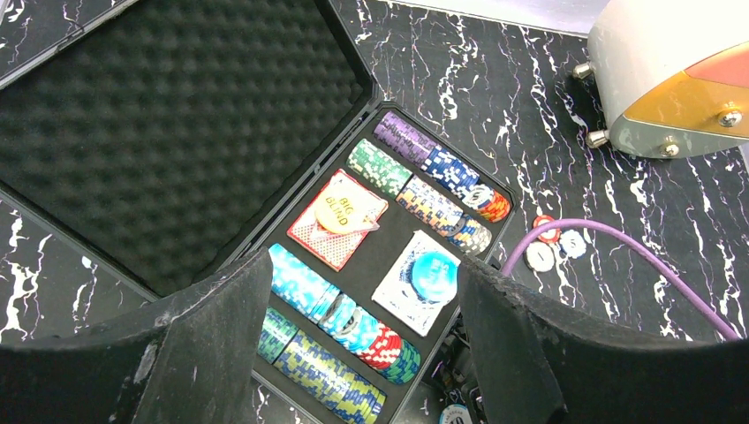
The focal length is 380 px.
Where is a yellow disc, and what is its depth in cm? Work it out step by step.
Pixel: (342, 207)
Opposite edges: (318, 198), (367, 222)
Apparent span = √((367 - 318)² + (222 - 198)²) = 55 px
Real span ≈ 5.4 cm
Distance from the camera = focal length × real span / apparent span = 380 × 5.4 / 55 = 37.3 cm
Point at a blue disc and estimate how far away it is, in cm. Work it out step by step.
Pixel: (435, 269)
Opposite edges: (432, 301), (435, 252)
Apparent span = √((435 - 432)² + (301 - 252)²) = 49 px
Real span ≈ 4.9 cm
Distance from the camera = focal length × real span / apparent span = 380 × 4.9 / 49 = 38.0 cm
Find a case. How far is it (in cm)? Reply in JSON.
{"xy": [183, 127], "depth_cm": 33.7}
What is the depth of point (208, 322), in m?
0.090
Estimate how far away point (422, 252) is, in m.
0.399
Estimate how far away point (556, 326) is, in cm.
7.6
